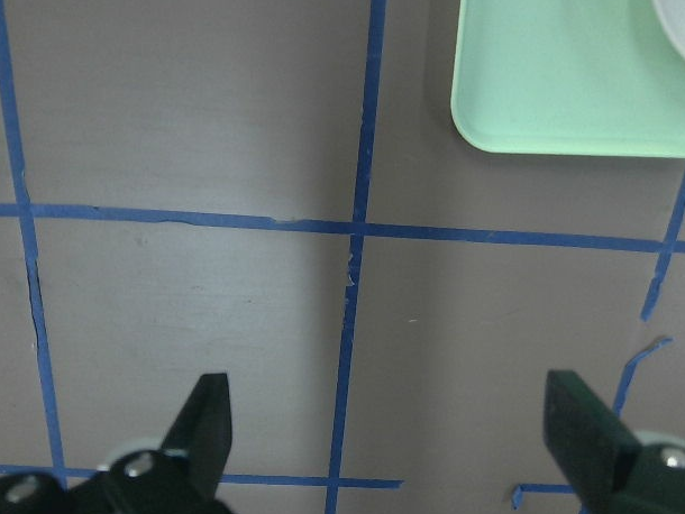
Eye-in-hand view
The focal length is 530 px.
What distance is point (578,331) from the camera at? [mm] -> Its depth is about 420 millimetres.
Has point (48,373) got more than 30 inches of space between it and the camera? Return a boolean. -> false
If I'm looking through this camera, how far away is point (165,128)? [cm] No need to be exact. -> It's roughly 36 centimetres from the lens.
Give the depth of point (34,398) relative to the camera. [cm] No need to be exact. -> Estimated at 43 centimetres.
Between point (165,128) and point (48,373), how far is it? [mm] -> Best guess: 221 millimetres.
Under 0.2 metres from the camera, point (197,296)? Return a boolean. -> false
